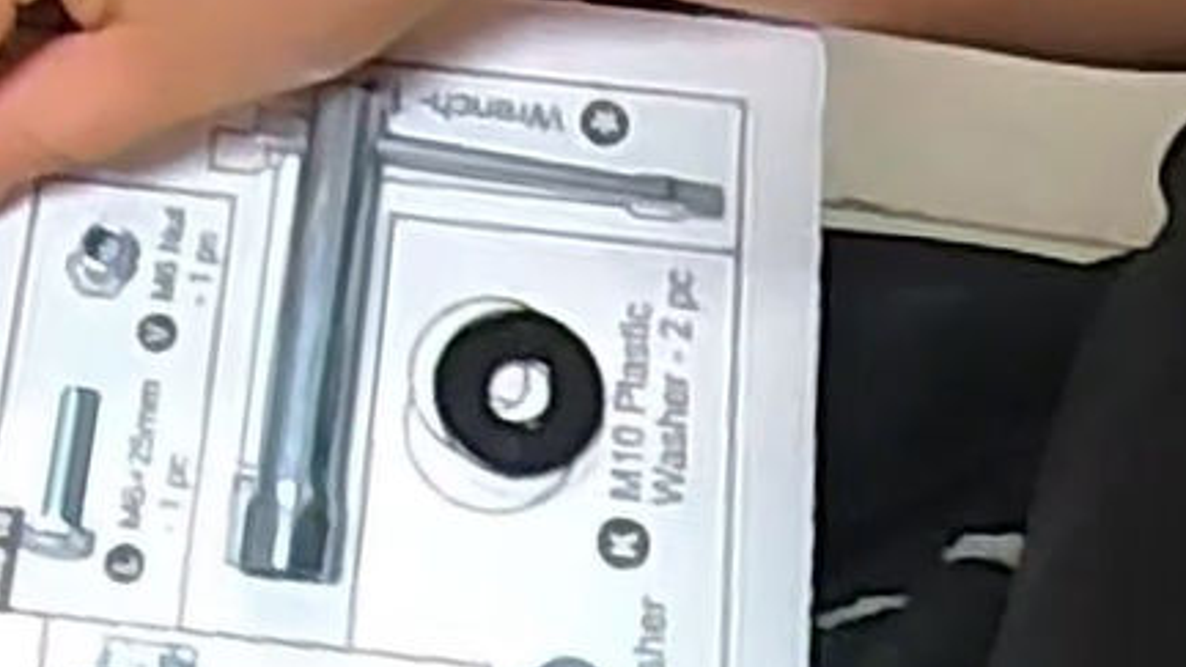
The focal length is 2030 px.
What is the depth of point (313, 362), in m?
0.35
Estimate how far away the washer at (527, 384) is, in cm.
36.1
